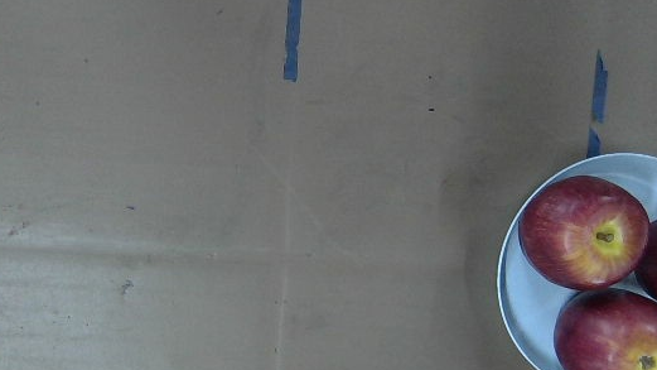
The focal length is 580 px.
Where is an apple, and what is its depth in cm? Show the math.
Pixel: (583, 229)
Opposite edges: (557, 283), (608, 181)
Span in the image = √((608 − 557)² + (283 − 181)²) = 114 px
Physical span ≈ 7.6 cm
Depth = focal length × physical span ÷ span in the image = 580 × 7.6 ÷ 114 = 38.7 cm
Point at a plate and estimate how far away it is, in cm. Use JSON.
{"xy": [532, 302], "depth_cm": 45.6}
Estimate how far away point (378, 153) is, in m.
0.446
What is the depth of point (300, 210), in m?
0.449
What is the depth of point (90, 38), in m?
0.432
